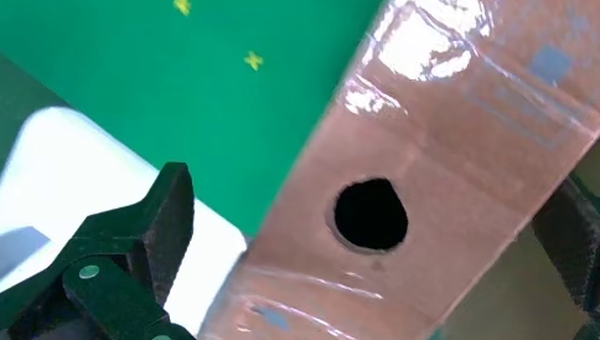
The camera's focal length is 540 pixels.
nearest pick (the point at (233,201), the point at (310,86)): The point at (310,86)
the point at (146,72) depth (from camera): 382 millimeters
depth to the point at (114,145): 417 millimeters
